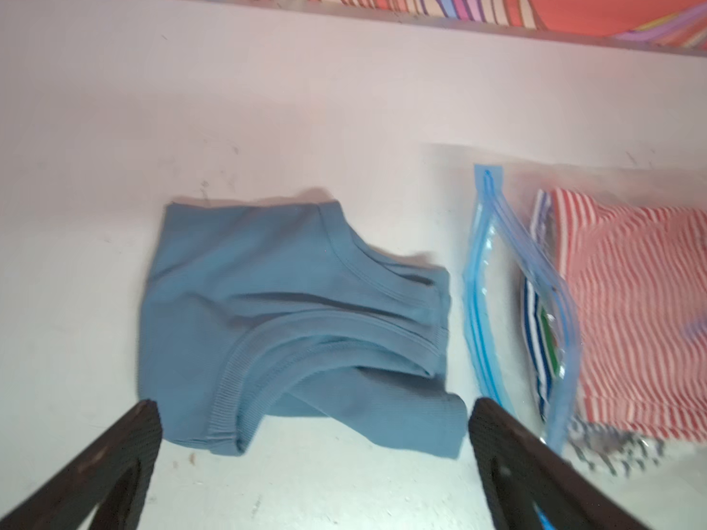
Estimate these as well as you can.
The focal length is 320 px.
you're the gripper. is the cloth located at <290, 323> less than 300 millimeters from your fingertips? yes
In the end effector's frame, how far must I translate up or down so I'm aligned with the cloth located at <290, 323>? 81 millimeters down
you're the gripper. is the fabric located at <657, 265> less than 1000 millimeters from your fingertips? yes
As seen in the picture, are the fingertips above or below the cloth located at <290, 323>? below
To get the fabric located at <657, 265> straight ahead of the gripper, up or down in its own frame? down
